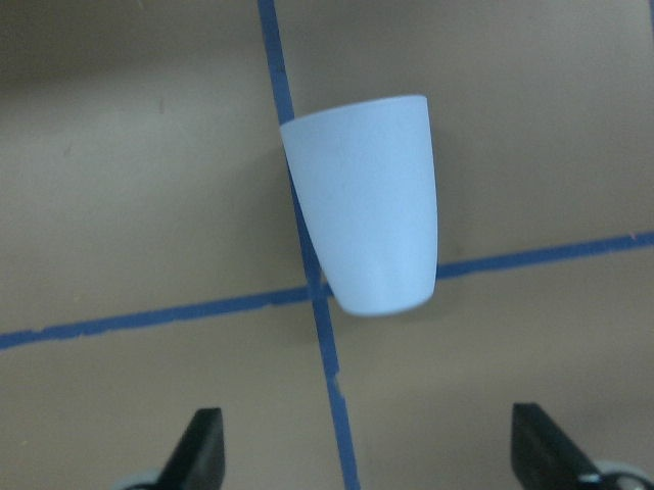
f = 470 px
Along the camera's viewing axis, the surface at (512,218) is 302 millimeters out.
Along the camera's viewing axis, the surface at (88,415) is 300 millimeters out.
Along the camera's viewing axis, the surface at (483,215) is 302 millimeters out.
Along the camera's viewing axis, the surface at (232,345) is 300 millimeters out.
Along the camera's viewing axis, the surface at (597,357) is 309 millimeters out.
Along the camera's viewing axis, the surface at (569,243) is 304 millimeters out.
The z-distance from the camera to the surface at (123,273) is 295 millimeters.
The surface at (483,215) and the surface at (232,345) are 179 millimeters apart.
